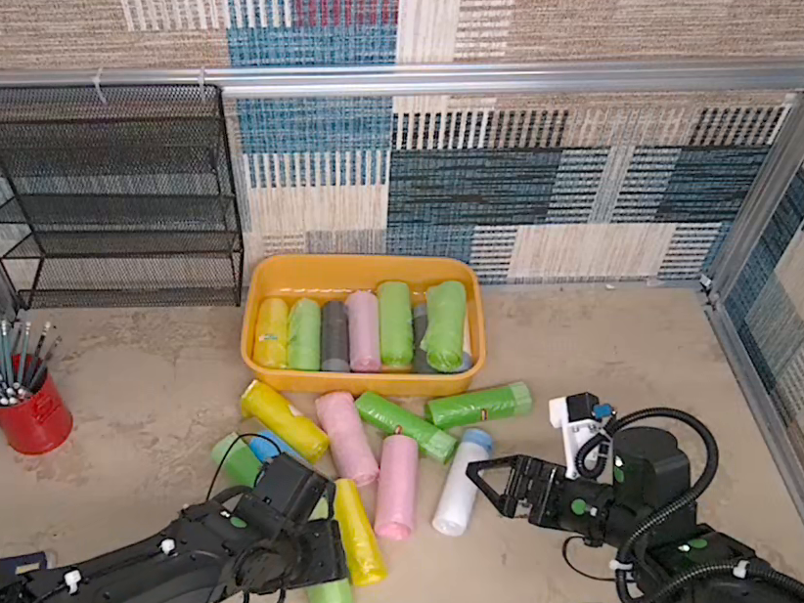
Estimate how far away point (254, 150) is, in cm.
106.2
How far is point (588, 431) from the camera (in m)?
0.782
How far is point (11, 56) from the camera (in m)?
0.937
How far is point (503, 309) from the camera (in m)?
1.211
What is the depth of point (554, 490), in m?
0.760
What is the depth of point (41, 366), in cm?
98.9
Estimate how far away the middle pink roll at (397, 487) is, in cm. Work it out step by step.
Actual size ≈ 14.1 cm
Opposite edges: (397, 436), (397, 538)
Size in pixels = 538 - 436 = 102 px
Focal length ≈ 740 px
Distance = focal length · actual size / size in pixels = 740 · 14.1 / 102 = 102.3 cm
